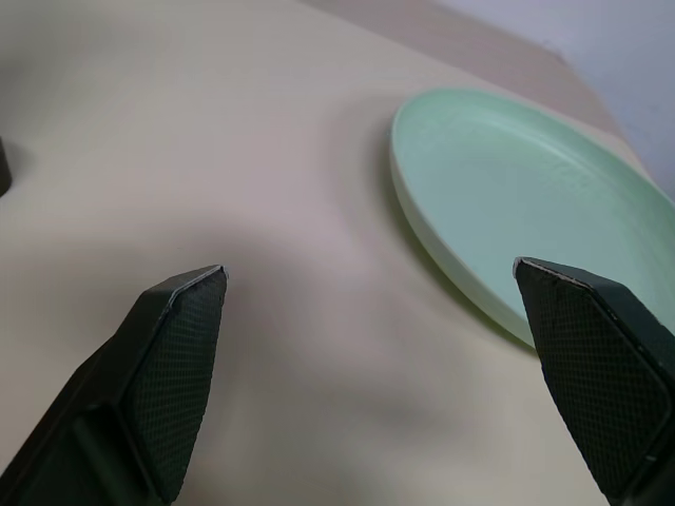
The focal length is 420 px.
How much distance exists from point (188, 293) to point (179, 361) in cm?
1.2

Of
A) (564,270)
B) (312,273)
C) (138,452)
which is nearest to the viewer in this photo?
(138,452)

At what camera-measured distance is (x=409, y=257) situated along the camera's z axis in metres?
0.185

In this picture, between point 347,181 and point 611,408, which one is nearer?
point 611,408

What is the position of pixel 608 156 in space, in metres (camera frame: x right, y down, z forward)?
(0.177, -0.062, 0.264)

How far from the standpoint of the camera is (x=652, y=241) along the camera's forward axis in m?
0.244

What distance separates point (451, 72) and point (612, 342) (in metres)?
0.332

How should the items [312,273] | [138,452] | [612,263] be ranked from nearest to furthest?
[138,452]
[312,273]
[612,263]

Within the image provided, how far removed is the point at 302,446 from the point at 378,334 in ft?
0.166

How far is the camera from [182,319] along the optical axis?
0.245ft

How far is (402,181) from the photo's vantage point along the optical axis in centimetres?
17.4

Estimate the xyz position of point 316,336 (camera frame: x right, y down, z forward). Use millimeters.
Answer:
(-5, 28, 140)

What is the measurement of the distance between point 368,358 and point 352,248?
2.06 inches

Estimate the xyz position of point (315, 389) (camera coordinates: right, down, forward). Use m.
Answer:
(-0.005, 0.042, 0.127)

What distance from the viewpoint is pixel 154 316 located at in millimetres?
69

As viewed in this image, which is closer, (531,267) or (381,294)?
(531,267)

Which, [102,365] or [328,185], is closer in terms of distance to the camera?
[102,365]

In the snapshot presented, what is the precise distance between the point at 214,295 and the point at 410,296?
0.096m

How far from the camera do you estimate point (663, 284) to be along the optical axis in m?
0.224

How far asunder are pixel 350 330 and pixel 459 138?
0.526 ft

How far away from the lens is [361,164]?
0.725 ft

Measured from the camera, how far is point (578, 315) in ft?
0.250

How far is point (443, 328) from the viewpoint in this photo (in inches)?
6.43
